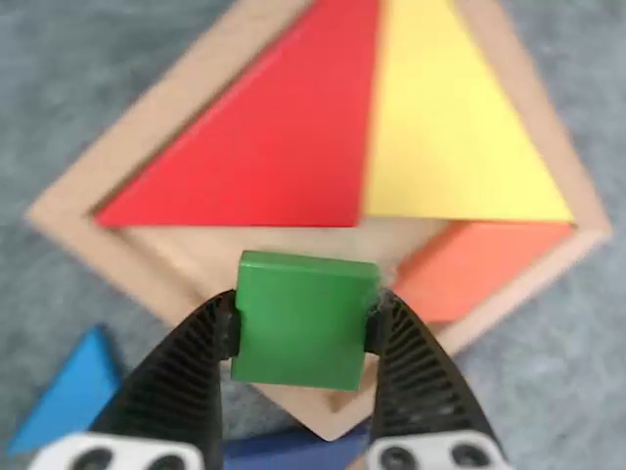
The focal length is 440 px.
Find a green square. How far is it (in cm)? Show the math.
Position in the image: (303, 295)
Endpoints: (239, 315), (366, 327)
Apparent size = sqrt((366 - 239)**2 + (327 - 315)**2) = 128 px
Actual size ~ 3.5 cm
Depth = focal length * actual size / apparent size = 440 * 3.5 / 128 = 12.0 cm
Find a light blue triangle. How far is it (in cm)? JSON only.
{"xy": [69, 392], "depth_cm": 13.5}
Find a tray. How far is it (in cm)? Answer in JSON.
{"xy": [73, 210], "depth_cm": 11.3}
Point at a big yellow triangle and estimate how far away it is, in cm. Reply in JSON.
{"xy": [450, 127], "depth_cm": 12.8}
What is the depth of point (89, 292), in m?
0.132
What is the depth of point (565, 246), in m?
0.151
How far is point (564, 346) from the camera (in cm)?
19.0
